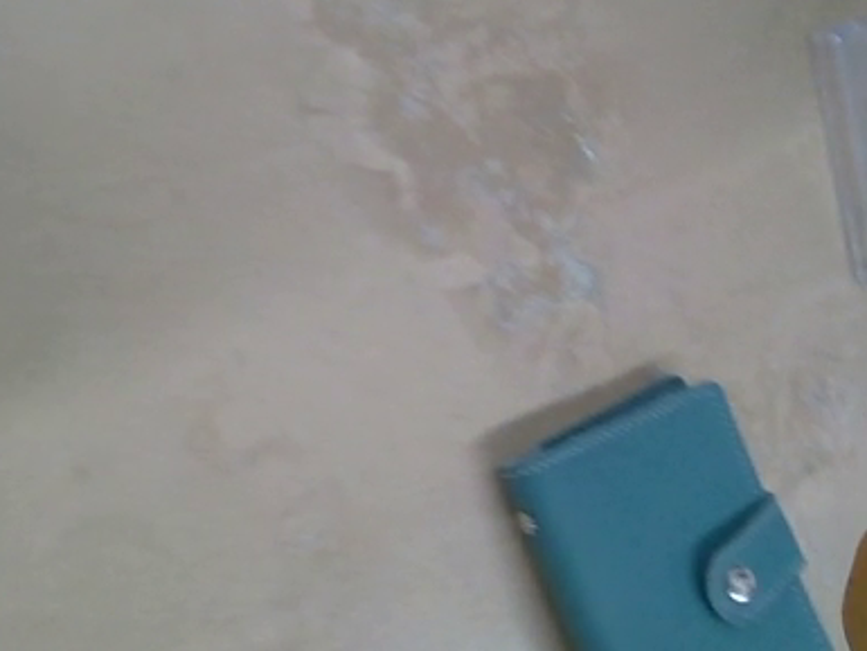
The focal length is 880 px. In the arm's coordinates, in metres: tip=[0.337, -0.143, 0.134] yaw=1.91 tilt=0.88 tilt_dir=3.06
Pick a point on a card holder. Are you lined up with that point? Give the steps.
Card holder: at (685, 616)
Where the gripper would land if lowered vertically: (158, 557)
Gap right in the picture ≈ 0.137 m
Gap up in the picture ≈ -0.014 m
Picture right, in the arm's axes = (cos(yaw), sin(yaw)) = (cos(1.91), sin(1.91)) = (-0.333, 0.943)
Picture up, in the arm's axes = (-sin(yaw), cos(yaw)) = (-0.943, -0.333)
Move = gap right × picture right + gap up × picture up = 0.137 × (-0.333, 0.943) + (-0.014) × (-0.943, -0.333) = (-0.032, 0.134) m
Goal = tip + move = (0.337, -0.143) + (-0.032, 0.134) = (0.305, -0.009) m
Length of the move = √((-0.032)² + 0.134²) = 0.138 m
Lined up (within 0.02 m)? 0.138 ≥ 0.02, so no
